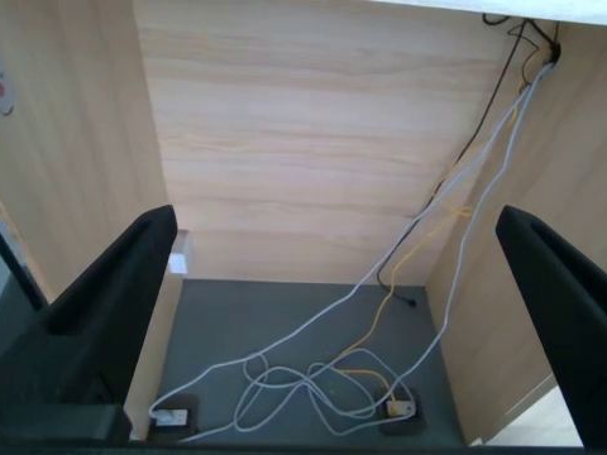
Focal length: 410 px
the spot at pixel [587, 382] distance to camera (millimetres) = 90
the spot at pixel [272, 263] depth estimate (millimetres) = 1199
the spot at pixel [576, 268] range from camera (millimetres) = 103
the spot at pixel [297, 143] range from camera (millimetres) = 925
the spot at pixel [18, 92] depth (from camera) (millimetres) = 407
